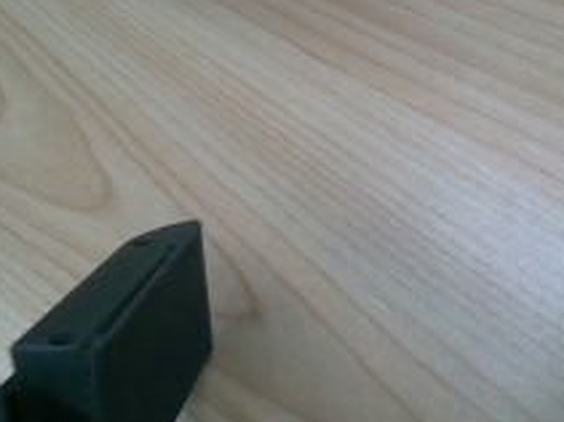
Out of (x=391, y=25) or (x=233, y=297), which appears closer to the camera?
(x=233, y=297)

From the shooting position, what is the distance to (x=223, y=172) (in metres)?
0.124

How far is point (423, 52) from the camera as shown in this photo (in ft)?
0.435

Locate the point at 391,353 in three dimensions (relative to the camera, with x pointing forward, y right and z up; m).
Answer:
(0.098, 0.019, -0.024)

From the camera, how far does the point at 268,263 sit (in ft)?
0.362

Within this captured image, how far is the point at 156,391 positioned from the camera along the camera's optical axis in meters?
0.074

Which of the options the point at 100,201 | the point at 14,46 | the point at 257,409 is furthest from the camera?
the point at 14,46

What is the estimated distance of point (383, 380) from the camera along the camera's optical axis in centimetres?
9.6

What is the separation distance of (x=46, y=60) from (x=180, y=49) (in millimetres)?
31

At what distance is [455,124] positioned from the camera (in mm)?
121

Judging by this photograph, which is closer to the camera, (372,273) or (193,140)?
(372,273)

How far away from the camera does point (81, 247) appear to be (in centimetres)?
11.8

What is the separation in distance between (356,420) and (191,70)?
8.7cm

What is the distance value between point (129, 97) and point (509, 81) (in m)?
0.086

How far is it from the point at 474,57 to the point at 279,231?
62 millimetres

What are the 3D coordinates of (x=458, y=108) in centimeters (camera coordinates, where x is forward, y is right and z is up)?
(12.3, 3.9, 2.3)

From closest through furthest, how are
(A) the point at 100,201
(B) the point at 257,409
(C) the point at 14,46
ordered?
(B) the point at 257,409, (A) the point at 100,201, (C) the point at 14,46

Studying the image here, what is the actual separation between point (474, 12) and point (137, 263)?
104 millimetres

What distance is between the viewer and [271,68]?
136 mm

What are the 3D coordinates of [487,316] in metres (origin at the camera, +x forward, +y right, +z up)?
(0.098, 0.036, -0.019)

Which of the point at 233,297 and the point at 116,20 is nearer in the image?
the point at 233,297

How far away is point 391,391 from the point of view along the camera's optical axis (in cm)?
9.5
